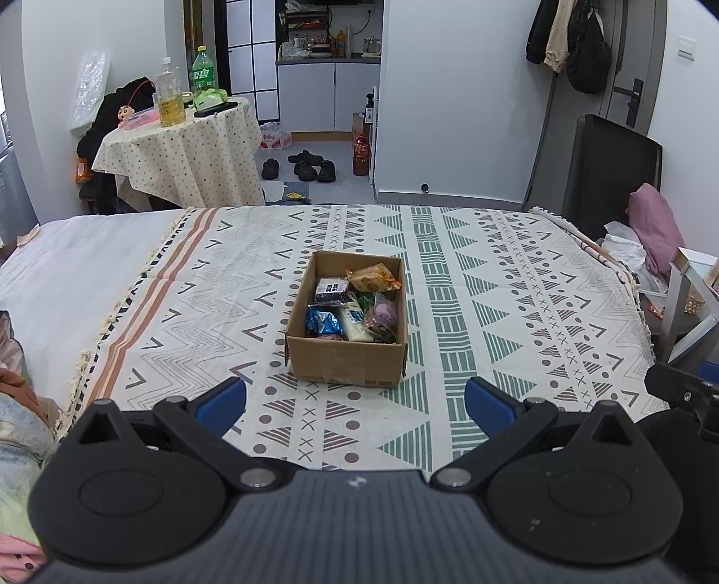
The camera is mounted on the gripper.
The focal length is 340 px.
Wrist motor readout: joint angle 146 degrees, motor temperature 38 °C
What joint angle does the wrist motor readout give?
146 degrees
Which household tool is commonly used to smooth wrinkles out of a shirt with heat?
An iron
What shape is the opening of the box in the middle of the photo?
Roughly rectangular
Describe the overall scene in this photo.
A robot's two dark gripper fingers with blue tips reach over a bed with a patterned cover, where an open box of packaged items sits. Behind the bed are a small table with bottles, shoes on the floor and a kitchen area. Clothes and a bag hang near a grey door on the right.
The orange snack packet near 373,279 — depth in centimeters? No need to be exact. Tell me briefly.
Around 51 cm.
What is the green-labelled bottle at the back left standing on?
It is standing on the table covered with a spotted cloth.
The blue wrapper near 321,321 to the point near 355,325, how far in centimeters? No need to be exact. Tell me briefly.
That's roughly 5 cm.
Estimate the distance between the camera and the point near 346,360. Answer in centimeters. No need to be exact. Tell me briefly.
Roughly 43 cm from the viewpoint.
